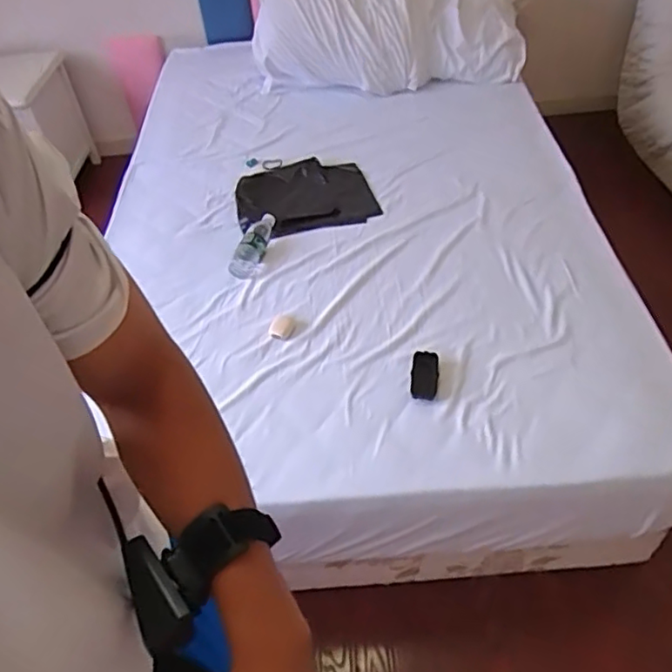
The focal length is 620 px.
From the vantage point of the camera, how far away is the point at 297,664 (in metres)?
0.35

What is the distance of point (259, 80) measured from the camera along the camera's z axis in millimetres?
2392

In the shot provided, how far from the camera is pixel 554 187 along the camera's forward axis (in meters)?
1.81

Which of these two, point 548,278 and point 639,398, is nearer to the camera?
point 639,398

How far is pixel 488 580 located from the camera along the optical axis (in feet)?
4.91

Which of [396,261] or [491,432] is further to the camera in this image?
[396,261]

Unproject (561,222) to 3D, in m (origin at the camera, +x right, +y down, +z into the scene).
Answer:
(0.630, -0.318, 1.723)

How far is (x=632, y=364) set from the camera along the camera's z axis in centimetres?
125.6

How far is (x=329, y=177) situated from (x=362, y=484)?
1.08m

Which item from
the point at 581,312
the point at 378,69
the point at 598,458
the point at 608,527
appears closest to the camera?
the point at 598,458

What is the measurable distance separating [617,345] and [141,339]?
1.14 meters

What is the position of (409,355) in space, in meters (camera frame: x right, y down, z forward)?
(0.158, 0.042, 1.324)

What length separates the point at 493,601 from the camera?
1474 mm

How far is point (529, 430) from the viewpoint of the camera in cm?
117.6

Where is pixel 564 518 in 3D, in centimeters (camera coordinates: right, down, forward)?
(43.8, 35.0, 118.0)

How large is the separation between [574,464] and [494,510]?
0.17 meters

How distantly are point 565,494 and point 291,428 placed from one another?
1.759 ft

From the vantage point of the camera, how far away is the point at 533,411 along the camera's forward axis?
1206 mm

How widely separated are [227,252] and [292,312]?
338 millimetres

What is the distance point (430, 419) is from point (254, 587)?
0.86 meters

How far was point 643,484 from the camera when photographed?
1.10m

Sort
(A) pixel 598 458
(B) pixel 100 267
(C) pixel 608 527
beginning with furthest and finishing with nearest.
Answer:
1. (C) pixel 608 527
2. (A) pixel 598 458
3. (B) pixel 100 267

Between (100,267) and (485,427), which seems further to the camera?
(485,427)
